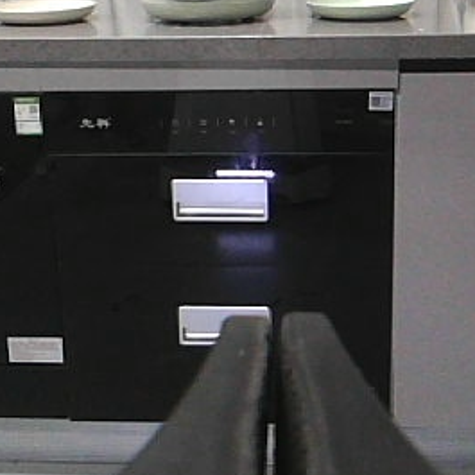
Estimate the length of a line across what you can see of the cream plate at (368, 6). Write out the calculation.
Physical span ≈ 17.9 cm
Edges: (309, 6), (411, 6)
Apparent span = 411 - 309 = 102 px
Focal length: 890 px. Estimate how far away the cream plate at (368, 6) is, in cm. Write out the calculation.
Depth = focal length * physical span / apparent span = 890 * 17.9 / 102 = 156.2 cm
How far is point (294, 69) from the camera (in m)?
1.422
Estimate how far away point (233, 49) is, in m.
1.410
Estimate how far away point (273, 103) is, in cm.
144.0
